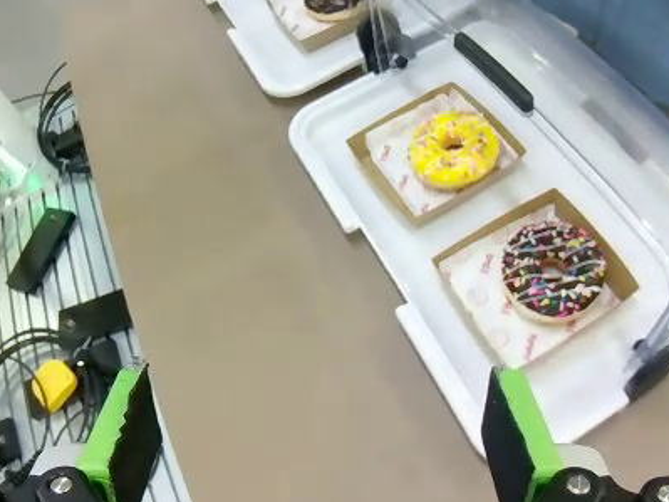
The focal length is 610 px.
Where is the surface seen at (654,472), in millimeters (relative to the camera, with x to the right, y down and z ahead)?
(268, 187, 438)

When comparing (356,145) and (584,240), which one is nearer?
(584,240)

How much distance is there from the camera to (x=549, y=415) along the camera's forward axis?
472 mm

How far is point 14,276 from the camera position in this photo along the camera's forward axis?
2.846 ft

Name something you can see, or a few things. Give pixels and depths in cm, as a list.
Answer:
- sprinkled donut (554, 271): 50.5 cm

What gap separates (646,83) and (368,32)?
347 mm

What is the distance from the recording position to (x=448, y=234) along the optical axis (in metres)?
0.588

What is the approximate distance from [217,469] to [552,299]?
13.01 inches

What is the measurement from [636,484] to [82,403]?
0.657 meters

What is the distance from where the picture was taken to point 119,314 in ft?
2.614

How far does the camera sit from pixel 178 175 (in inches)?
28.05

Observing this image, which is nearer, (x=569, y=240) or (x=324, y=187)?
(x=569, y=240)

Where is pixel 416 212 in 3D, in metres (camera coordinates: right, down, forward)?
(0.082, -0.038, 0.602)

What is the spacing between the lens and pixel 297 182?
667 millimetres

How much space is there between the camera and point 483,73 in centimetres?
43.1

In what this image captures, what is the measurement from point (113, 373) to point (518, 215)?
536mm

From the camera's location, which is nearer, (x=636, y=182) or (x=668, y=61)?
(x=636, y=182)

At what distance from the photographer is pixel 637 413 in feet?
1.531
